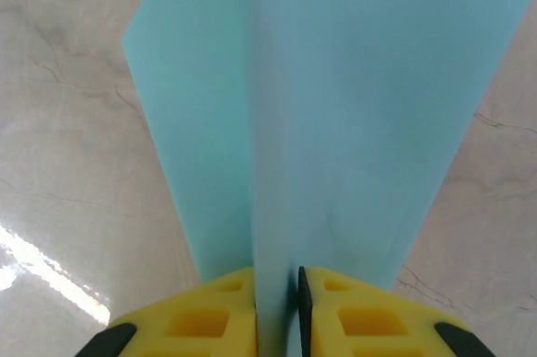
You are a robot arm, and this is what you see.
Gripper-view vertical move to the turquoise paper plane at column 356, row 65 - Up
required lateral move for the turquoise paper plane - Right
